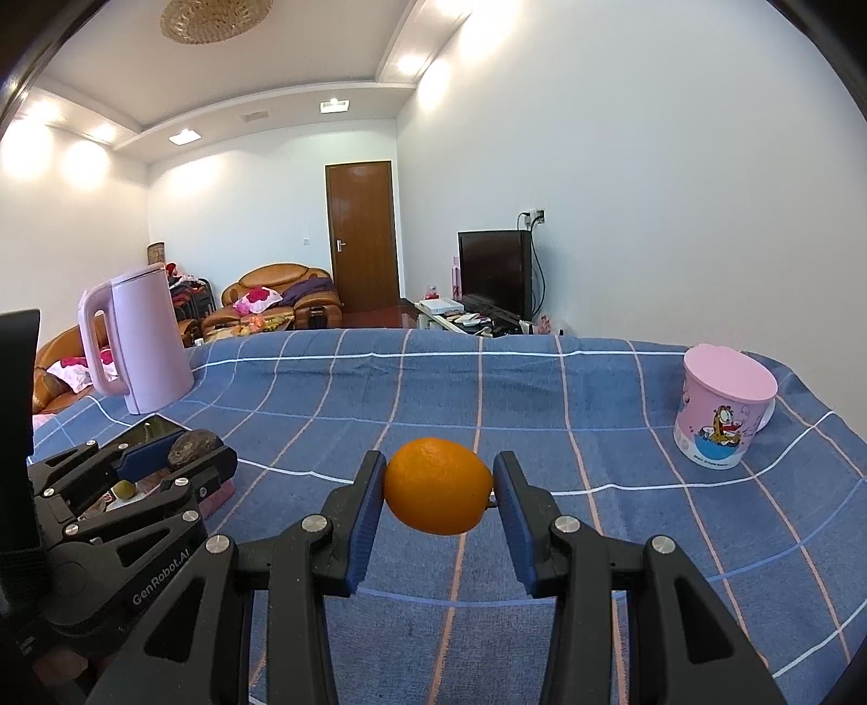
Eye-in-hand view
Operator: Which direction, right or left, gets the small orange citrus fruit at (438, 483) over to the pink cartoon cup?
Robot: Right
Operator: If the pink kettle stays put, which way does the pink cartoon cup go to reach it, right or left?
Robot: Left
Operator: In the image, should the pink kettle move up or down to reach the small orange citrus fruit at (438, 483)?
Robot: Down
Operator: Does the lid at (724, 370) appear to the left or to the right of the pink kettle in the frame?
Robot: Right
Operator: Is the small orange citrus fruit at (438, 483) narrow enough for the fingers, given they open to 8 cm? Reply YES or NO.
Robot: YES
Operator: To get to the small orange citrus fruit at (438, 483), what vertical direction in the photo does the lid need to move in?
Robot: Down
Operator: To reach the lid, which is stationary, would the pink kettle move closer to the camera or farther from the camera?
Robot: Closer
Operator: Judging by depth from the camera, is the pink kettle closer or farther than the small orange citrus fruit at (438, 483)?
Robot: Farther
